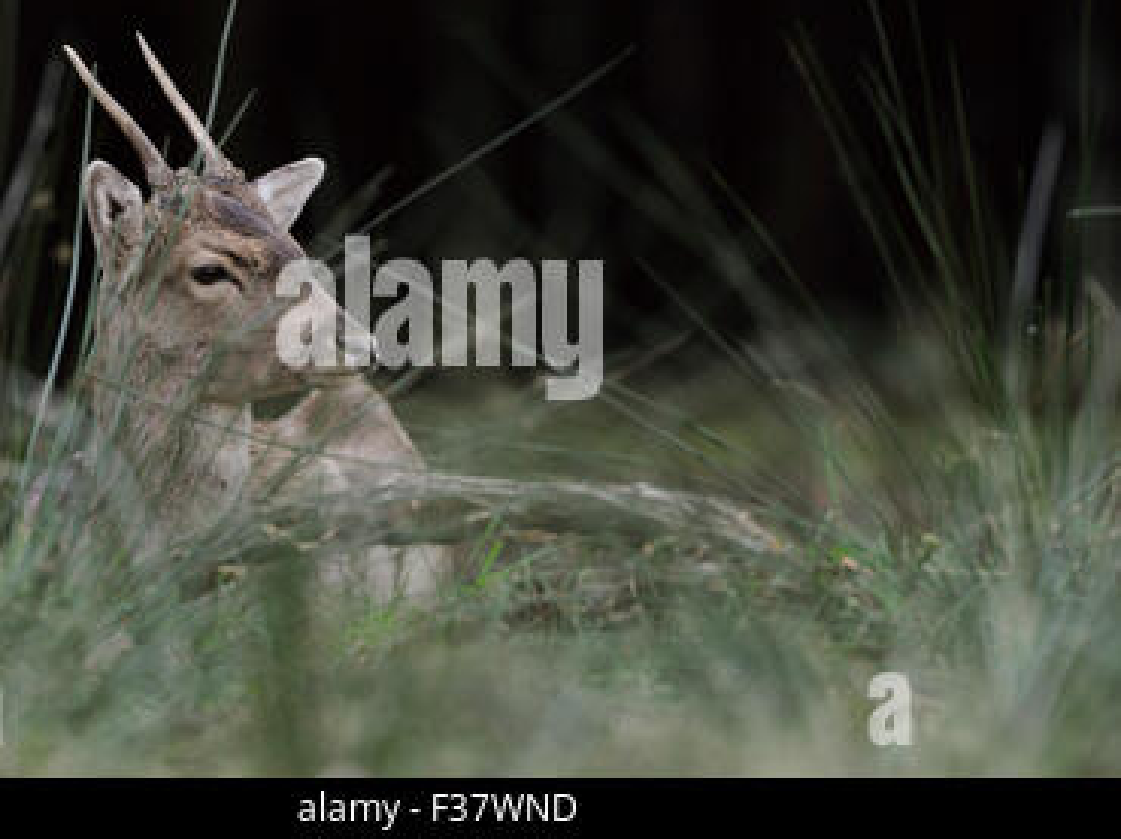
is pixel 283,280 closer than 20ft to the camera
(yes/no) yes
How far back from the lens is the young deer at pixel 228,340? 7.5ft
Tell me how far into the scene pixel 892,604 sits, measured from the camera. 7.2ft
Find the distance between pixel 671,534 and the camera. 7.4ft
From where this photo was taken, how far away is pixel 958,328? 7.7ft
